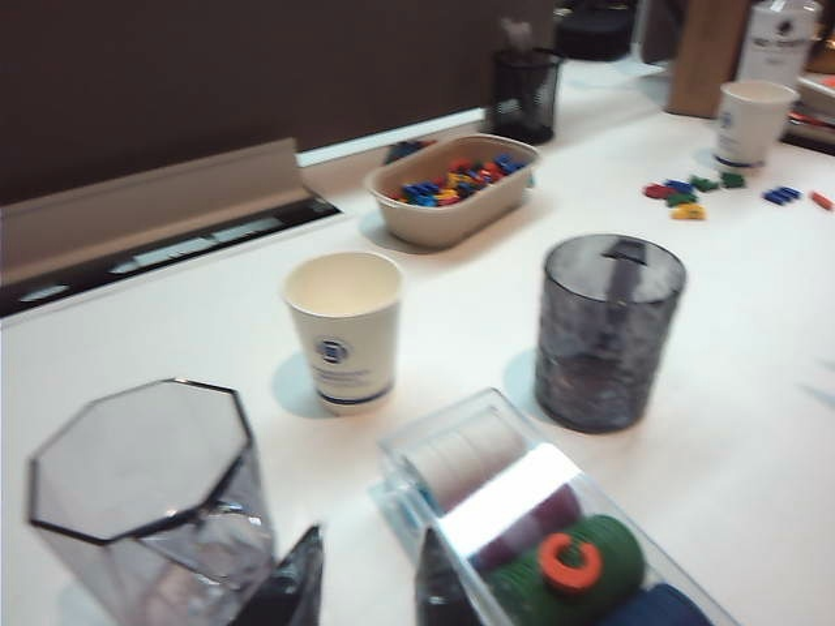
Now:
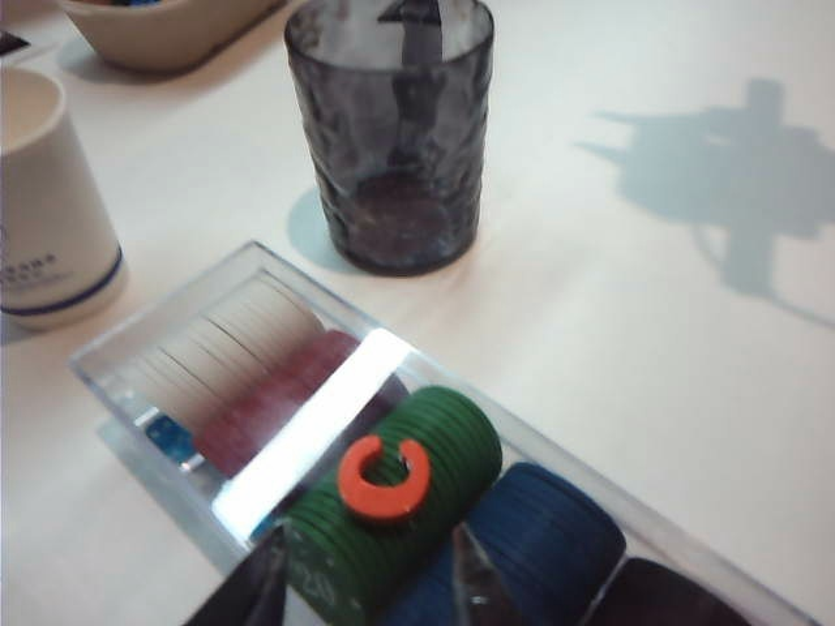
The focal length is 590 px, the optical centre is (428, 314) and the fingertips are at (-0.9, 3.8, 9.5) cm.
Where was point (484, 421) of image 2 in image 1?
[638, 548]
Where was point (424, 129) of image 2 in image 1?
[624, 335]
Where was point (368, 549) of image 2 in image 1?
[552, 607]
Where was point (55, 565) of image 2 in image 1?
[335, 570]
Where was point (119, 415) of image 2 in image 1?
[387, 482]
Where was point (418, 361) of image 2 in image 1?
[593, 496]
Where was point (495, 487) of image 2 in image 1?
[642, 592]
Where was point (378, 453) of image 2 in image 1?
[567, 544]
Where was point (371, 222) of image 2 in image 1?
[569, 388]
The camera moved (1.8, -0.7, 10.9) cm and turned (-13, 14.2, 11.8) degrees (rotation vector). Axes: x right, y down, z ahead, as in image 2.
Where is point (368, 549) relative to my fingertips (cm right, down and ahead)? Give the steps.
Match in image 1: (552, 607)
Lens distortion: small
Without the rotation = (552, 607) rotated by (13, -14.2, -11.8) degrees = (439, 436)
Parallax in y = 436 - 549 = -113 px
Pixels from centre = 436 - 314 = 122 px
Depth = (focal length * move down - pixels from centre * move ahead) / parallax = (590 * (-0.7) - 122 * 10.9) / (-113) = (-413 - 1329.8) / (-113) = -1742.8 / (-113) = 15.4 cm
Right of the camera = (x - centre x) * depth / focal length = (368 - 428) * 15.4 / 590 = -1.6 cm
Down from the camera = (y - centre y) * depth / focal length = (549 - 314) * 15.4 / 590 = 6.1 cm
Offset = (right, down, depth) - fingertips = (-1.6, 6.1, 15.4) - (-0.9, 3.8, 9.5) = (-0.7, 2.3, 5.9) cm
Between the fingers? no
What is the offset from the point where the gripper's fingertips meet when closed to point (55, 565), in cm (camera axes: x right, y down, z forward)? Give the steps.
Match in image 1: (335, 570)
Lens distortion: small
Without the rotation = (335, 570) rotated by (13, -14.2, -11.8) degrees = (231, 461)
Parallax in x = 231 - 55 = 176 px
Pixels from centre = 231 - 428 = -197 px
Depth = (focal length * move right - pixels from centre * move ahead) / parallax = (590 * 1.8 - (-197) * 10.9) / 176 = (1062 - (-2147.3)) / 176 = 3209.3 / 176 = 18.2 cm
Right of the camera = (x - centre x) * depth / focal length = (55 - 428) * 18.2 / 590 = -11.5 cm
Down from the camera = (y - centre y) * depth / focal length = (565 - 314) * 18.2 / 590 = 7.7 cm
Offset = (right, down, depth) - fingertips = (-11.5, 7.7, 18.2) - (-0.9, 3.8, 9.5) = (-10.6, 3.9, 8.7) cm
Between the fingers? no
